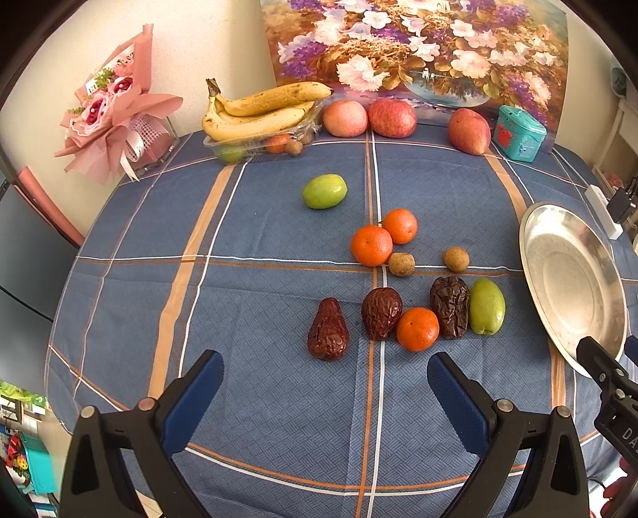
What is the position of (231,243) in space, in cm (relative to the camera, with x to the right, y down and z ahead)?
(-11.0, -4.3, 28.0)

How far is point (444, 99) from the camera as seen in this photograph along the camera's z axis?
31.1cm

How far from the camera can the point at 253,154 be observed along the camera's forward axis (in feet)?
1.145

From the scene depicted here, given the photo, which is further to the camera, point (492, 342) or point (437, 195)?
point (437, 195)

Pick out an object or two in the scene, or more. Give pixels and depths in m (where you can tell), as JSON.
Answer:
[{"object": "green jujube", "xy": [487, 306], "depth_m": 0.177}, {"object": "blue checked tablecloth", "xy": [259, 399], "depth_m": 0.195}, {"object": "clear tray", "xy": [259, 144]}]

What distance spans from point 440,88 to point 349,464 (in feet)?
1.781

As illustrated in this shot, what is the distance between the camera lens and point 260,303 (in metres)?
0.238

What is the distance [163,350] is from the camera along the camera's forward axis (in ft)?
0.743

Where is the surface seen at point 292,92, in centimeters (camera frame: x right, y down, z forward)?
(-4.5, -28.2, 28.8)

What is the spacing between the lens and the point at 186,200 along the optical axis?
0.340m

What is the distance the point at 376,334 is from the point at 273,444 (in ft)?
0.431

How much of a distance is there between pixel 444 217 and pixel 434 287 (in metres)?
0.109

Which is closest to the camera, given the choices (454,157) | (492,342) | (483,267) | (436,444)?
(436,444)

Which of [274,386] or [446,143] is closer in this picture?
[274,386]

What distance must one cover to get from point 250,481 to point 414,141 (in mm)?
492

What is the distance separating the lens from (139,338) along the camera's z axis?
0.236 metres

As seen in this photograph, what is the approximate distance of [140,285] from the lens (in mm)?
274

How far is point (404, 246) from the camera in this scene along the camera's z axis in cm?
24.8
